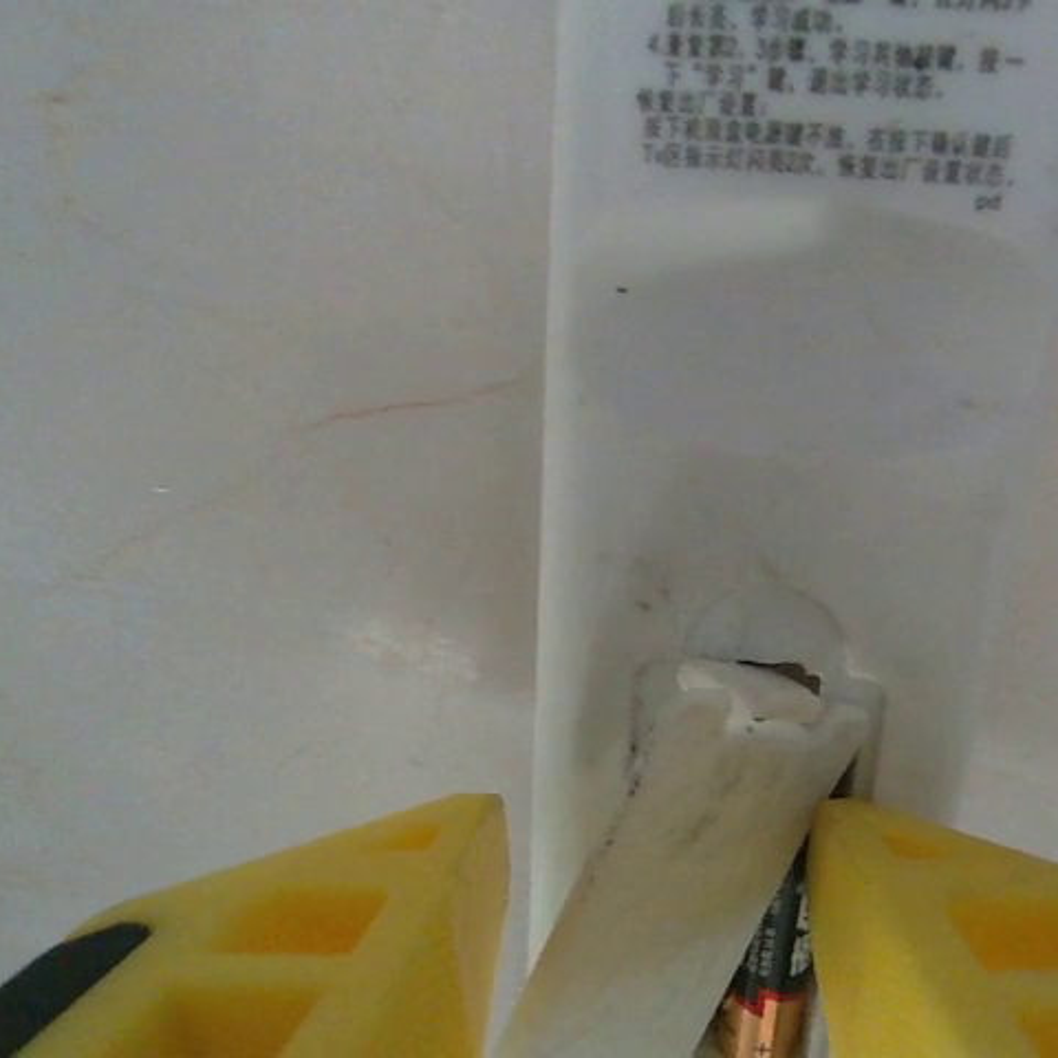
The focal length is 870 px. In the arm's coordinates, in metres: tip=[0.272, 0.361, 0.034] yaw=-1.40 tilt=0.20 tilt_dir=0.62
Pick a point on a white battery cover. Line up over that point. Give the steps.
White battery cover: pixel (741, 814)
Spot straight below the gripper: (660, 838)
Offset right in the image ≈ 0.008 m
Offset up in the image ≈ 0.007 m
Image right, in the arm's axes = (cos(yaw), sin(yaw)) = (cos(-1.40), sin(-1.40)) = (0.170, -0.985)
Image up, in the arm's axes = (-sin(yaw), cos(yaw)) = (0.985, 0.170)
Move = offset right · image right + offset up · image up = 0.008 · (0.170, -0.985) + 0.007 · (0.985, 0.170) = (0.008, -0.007) m
New position = tip + move = (0.272, 0.361) + (0.008, -0.007) = (0.280, 0.354) m
Distance to move = √(0.008² + (-0.007)²) = 0.011 m
Lined up already (within 0.02 m)? 0.011 < 0.02, so yes
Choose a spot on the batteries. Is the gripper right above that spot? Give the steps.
Batteries: pixel (765, 999)
Spot straight below the gripper: (660, 838)
Offset right in the image ≈ 0.012 m
Offset up in the image ≈ -0.019 m
Image right, in the arm's axes = (cos(yaw), sin(yaw)) = (cos(-1.40), sin(-1.40)) = (0.170, -0.985)
Image up, in the arm's axes = (-sin(yaw), cos(yaw)) = (0.985, 0.170)
Move = offset right · image right + offset up · image up = 0.012 · (0.170, -0.985) + (-0.019) · (0.985, 0.170) = (-0.017, -0.015) m
New position = tip + move = (0.272, 0.361) + (-0.017, -0.015) = (0.255, 0.346) m
Distance to move = √((-0.017)² + (-0.015)²) = 0.023 m
Lined up (within 0.02 m)? 0.023 ≥ 0.02, so no
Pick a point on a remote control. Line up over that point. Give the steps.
Remote control: pixel (807, 331)
Spot straight below the gripper: (660, 838)
Offset right in the image ≈ 0.012 m
Offset up in the image ≈ 0.054 m
Image right, in the arm's axes = (cos(yaw), sin(yaw)) = (cos(-1.40), sin(-1.40)) = (0.170, -0.985)
Image up, in the arm's axes = (-sin(yaw), cos(yaw)) = (0.985, 0.170)
Move = offset right · image right + offset up · image up = 0.012 · (0.170, -0.985) + 0.054 · (0.985, 0.170) = (0.055, -0.003) m
New position = tip + move = (0.272, 0.361) + (0.055, -0.003) = (0.327, 0.358) m
Distance to move = √(0.055² + (-0.003)²) = 0.055 m
Lined up already (within 0.02 m)? 0.055 ≥ 0.02, so no
